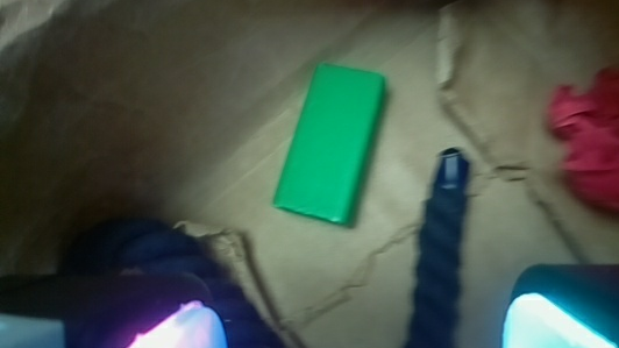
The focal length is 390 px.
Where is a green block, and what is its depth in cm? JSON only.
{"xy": [338, 126], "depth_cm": 14.7}
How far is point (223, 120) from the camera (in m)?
0.156
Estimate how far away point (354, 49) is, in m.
0.166
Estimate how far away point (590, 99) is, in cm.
14.0
